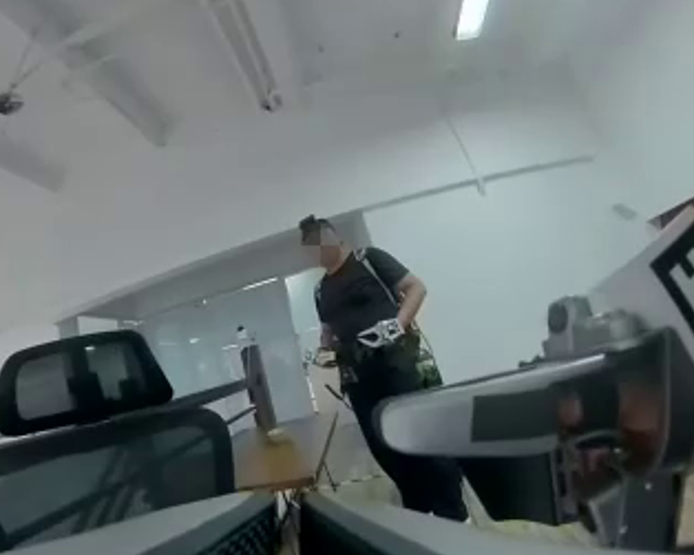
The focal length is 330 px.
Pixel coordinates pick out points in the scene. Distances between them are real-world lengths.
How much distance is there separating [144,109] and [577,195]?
3992mm

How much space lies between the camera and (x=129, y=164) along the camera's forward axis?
2.997 m

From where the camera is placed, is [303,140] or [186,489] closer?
[186,489]

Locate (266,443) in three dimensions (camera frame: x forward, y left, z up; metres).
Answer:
(1.285, 0.337, -0.717)

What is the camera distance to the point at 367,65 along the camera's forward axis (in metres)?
2.935

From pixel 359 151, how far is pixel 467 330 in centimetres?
178.2

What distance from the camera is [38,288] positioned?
113.61 inches

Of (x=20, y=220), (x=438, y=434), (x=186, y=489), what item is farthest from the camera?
(x=20, y=220)

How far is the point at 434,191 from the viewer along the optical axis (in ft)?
9.364

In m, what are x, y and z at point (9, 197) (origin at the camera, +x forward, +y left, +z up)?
(2.602, 3.699, 1.076)

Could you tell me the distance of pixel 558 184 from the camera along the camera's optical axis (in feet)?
9.315

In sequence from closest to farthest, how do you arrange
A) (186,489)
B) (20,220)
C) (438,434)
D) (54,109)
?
1. (438,434)
2. (186,489)
3. (54,109)
4. (20,220)

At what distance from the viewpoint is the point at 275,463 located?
0.991 m

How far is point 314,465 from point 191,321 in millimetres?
3975

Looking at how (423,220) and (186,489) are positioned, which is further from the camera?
(423,220)

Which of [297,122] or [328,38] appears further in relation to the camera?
[297,122]

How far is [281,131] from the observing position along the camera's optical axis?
2970mm

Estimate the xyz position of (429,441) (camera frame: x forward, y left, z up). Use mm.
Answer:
(134, -38, -70)

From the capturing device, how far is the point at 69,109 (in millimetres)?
2208

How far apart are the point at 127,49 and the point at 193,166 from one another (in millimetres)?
1207

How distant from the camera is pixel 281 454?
108.6 centimetres

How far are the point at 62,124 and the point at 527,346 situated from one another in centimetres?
458.5

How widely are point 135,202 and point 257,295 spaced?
6.398 ft
